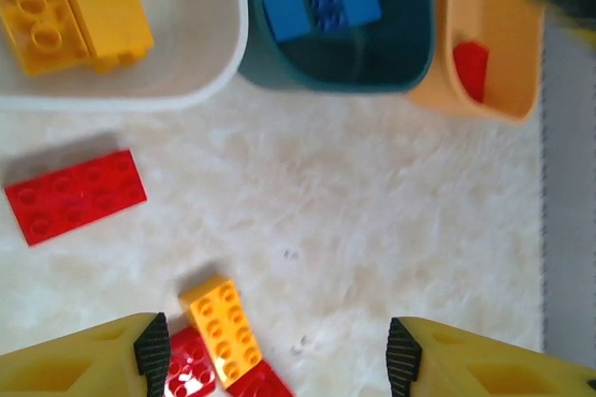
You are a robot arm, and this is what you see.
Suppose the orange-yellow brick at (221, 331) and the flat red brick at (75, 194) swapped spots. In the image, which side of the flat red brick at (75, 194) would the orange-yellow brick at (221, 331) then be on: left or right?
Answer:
left
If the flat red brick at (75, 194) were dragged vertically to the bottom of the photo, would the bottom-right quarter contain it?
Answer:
no
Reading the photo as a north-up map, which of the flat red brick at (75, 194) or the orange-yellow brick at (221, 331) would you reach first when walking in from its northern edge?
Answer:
the flat red brick
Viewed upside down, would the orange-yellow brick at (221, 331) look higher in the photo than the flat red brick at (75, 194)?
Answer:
yes
